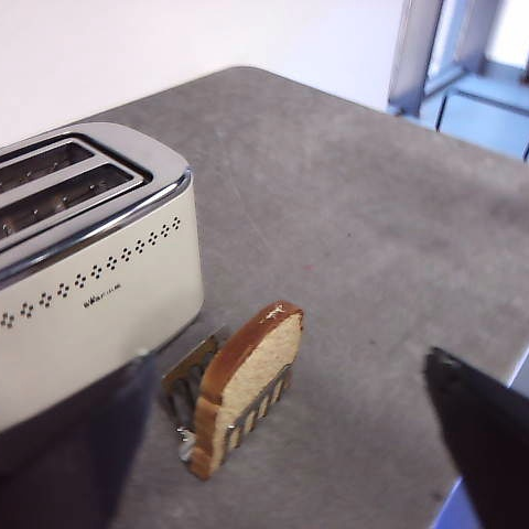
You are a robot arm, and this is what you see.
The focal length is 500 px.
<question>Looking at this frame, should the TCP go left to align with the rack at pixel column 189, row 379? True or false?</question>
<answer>True</answer>
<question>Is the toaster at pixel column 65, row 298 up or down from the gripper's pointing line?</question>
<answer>Down</answer>
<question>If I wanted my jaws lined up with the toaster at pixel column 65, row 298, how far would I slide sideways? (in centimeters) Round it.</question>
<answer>16 centimeters to the left</answer>
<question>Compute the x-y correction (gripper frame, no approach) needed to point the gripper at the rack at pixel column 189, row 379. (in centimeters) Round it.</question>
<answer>10 centimeters to the left / 20 centimeters down</answer>
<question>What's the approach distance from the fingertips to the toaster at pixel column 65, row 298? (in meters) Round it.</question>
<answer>About 0.21 meters</answer>
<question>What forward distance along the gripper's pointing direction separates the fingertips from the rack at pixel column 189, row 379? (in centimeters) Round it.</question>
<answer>About 29 centimeters</answer>
